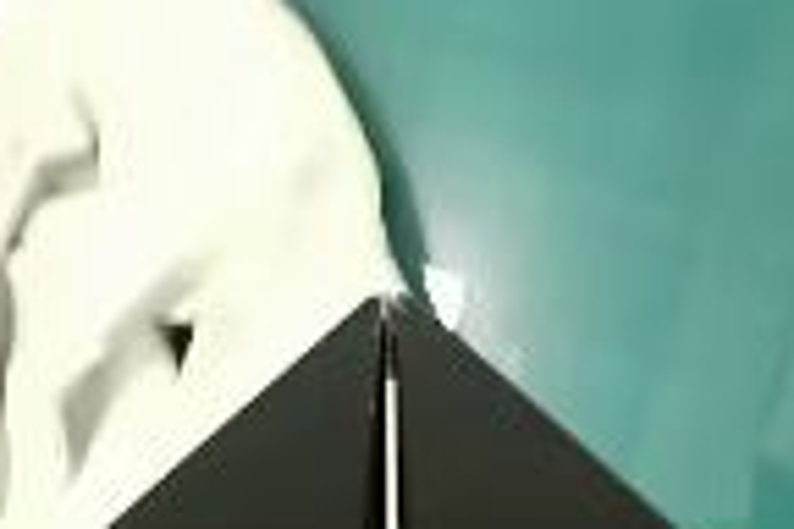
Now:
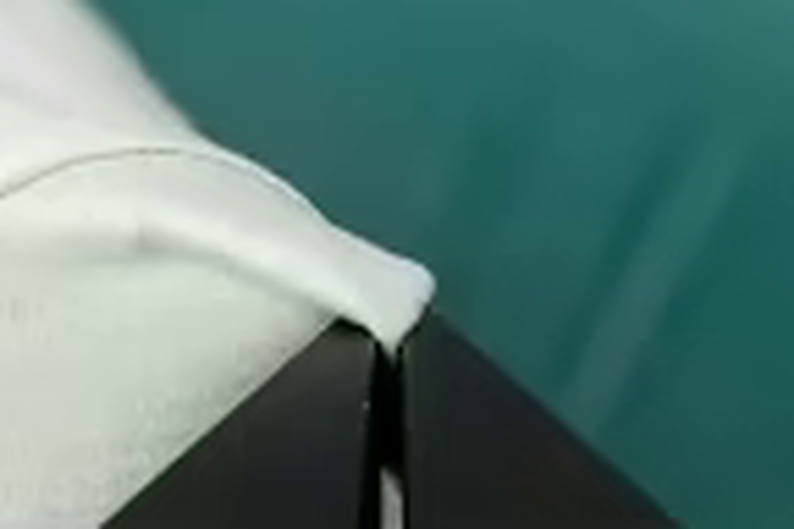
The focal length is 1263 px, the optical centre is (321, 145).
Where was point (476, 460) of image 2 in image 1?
on the gripper
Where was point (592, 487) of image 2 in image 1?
on the gripper
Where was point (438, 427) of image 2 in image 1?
on the gripper
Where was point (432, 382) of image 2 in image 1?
on the gripper
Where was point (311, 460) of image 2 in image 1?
on the gripper
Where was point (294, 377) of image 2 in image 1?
on the gripper
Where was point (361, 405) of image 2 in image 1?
on the gripper
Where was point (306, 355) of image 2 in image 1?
on the gripper
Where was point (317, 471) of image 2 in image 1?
on the gripper
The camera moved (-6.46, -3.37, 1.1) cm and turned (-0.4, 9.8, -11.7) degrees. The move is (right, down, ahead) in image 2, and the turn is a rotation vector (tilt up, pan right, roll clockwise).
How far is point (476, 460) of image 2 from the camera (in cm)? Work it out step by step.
Match in image 1: it moves with the camera, so can't triangulate
Depth ≈ 11.7 cm
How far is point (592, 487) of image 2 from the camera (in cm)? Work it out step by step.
Match in image 1: it moves with the camera, so can't triangulate
Depth ≈ 11.2 cm
